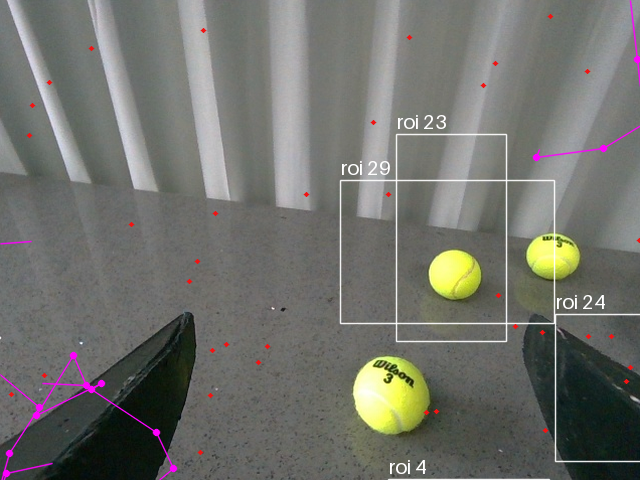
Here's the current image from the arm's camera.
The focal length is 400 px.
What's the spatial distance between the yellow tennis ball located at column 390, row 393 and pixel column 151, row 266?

403 mm.

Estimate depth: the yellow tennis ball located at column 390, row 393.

341 mm.

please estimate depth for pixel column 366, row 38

594 mm.

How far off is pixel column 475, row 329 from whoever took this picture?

492 mm.

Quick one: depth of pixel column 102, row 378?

73 mm.

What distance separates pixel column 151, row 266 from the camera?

584 mm.

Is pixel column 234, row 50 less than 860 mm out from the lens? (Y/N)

Y.

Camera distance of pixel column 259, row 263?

602 mm.

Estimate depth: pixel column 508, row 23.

542 mm.

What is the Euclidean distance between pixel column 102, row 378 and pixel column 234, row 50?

659 mm.

